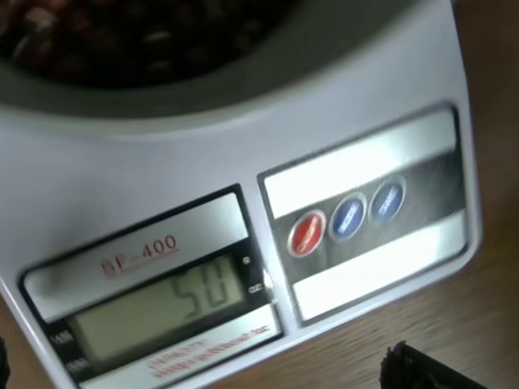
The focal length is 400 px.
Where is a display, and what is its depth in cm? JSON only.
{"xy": [197, 293], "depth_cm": 12.3}
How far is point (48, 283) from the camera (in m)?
0.112
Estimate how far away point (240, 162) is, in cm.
11.5
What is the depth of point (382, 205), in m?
0.130
